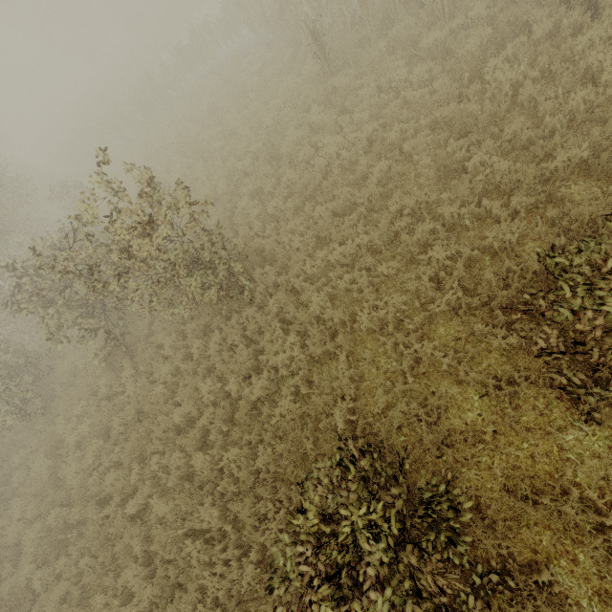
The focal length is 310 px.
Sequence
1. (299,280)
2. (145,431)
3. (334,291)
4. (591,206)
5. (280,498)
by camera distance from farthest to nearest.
(145,431) > (299,280) > (334,291) > (280,498) > (591,206)

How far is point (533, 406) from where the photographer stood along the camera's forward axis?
4371mm

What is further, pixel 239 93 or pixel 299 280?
pixel 239 93

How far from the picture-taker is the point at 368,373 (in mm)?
5836

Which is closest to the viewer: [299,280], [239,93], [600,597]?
[600,597]

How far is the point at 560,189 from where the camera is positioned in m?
5.37

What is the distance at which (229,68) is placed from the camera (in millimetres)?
16359

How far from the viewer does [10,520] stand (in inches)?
384

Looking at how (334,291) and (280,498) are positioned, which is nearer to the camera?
(280,498)

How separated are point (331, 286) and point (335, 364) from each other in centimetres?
191

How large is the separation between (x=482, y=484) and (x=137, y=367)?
31.7 ft

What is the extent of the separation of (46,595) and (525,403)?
37.3 ft

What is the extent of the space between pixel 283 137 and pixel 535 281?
9214 mm

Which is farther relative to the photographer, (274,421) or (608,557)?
(274,421)

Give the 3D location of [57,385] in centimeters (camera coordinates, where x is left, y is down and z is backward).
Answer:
(958, 308, -1181)

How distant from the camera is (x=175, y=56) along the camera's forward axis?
19547 mm

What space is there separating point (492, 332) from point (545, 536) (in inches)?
105

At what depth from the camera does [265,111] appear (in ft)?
40.0

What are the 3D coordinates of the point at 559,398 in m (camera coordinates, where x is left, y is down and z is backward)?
(-3.53, 1.28, -4.26)

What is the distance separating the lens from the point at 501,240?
549 centimetres

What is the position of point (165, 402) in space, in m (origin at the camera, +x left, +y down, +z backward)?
(3.76, 2.58, -8.20)

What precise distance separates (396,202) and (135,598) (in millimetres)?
9953

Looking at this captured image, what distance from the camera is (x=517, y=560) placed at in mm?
3844
